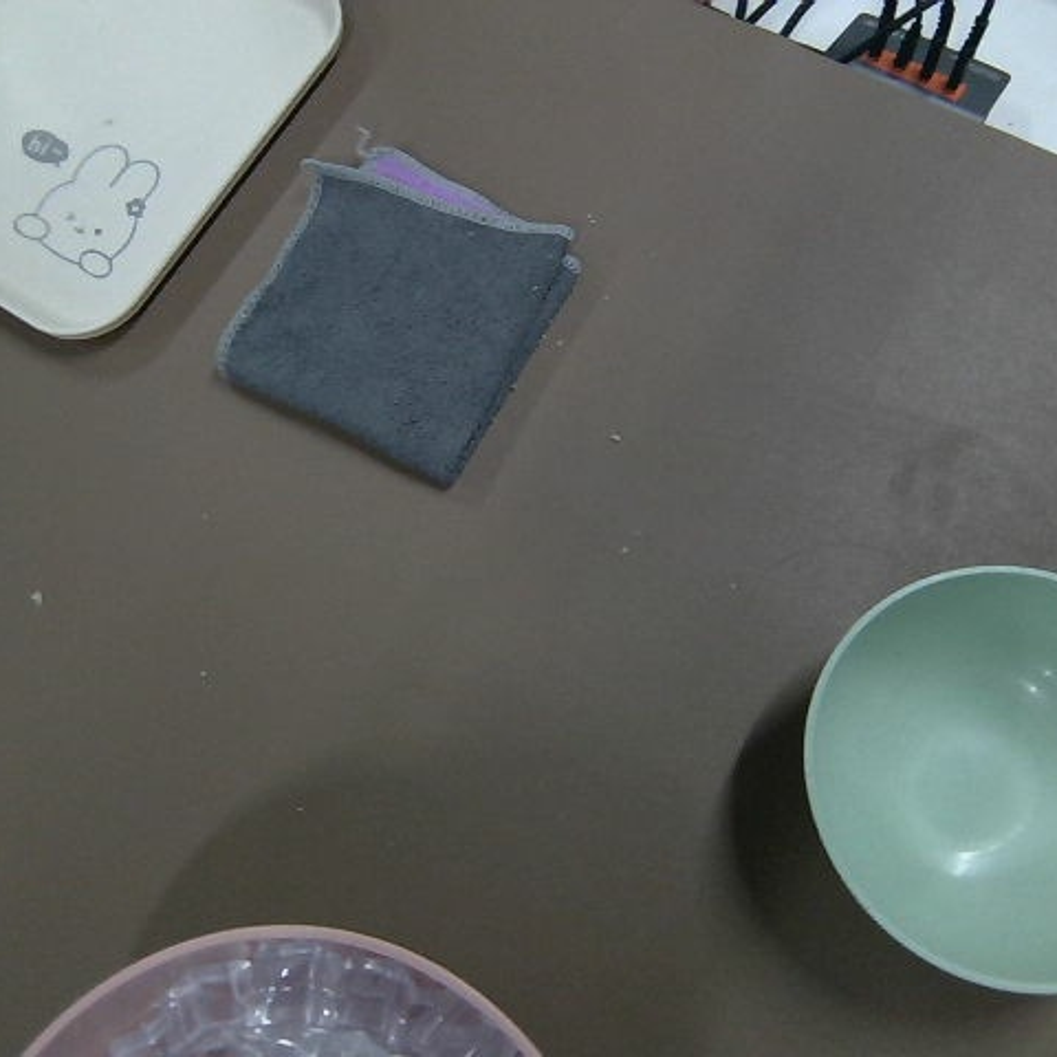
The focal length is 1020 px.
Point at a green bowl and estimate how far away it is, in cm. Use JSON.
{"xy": [1014, 738], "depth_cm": 37.3}
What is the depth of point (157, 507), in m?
0.443
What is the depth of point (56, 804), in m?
0.410
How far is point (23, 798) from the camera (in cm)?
41.2
